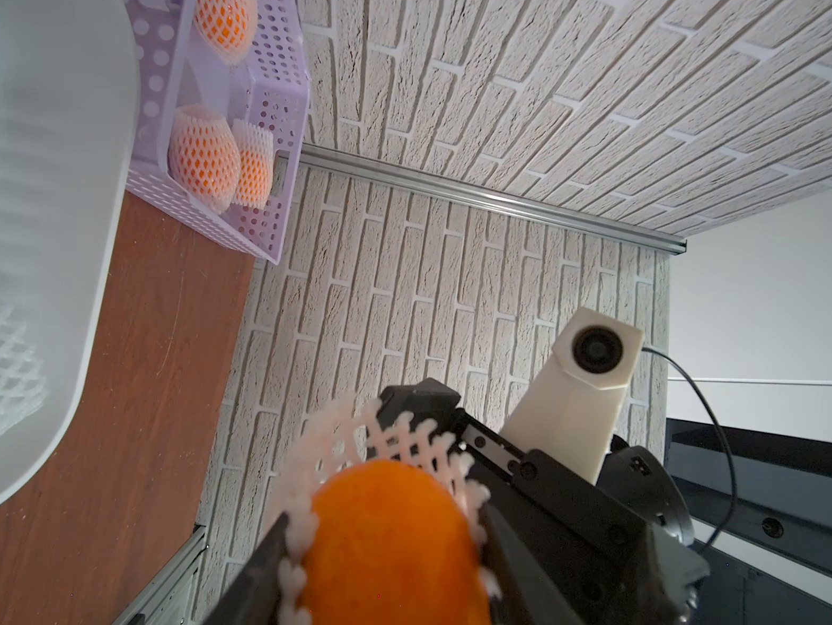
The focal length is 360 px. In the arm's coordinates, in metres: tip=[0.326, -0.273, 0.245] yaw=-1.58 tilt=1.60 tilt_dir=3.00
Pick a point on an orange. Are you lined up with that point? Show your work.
Orange: at (394, 545)
Going straight down, the gripper lands at: (294, 509)
Gap right in the picture ≈ 0.017 m
Gap up in the picture ≈ 0.013 m, ignoring height (the point only appears below the landing spot because of the viewpoint)
Picture right, in the arm's axes = (cos(yaw), sin(yaw)) = (cos(-1.58), sin(-1.58)) = (-0.009, -1.000)
Picture up, in the arm's axes = (-sin(yaw), cos(yaw)) = (1.000, -0.009)
Move = gap right × picture right + gap up × picture up = 0.017 × (-0.009, -1.000) + 0.013 × (1.000, -0.009) = (0.013, -0.017) m
Goal = tip + move = (0.326, -0.273) + (0.013, -0.017) = (0.339, -0.290) m
Distance to move = √(0.013² + (-0.017)²) = 0.021 m
Lined up (within 0.02 m)? 0.021 ≥ 0.02, so no
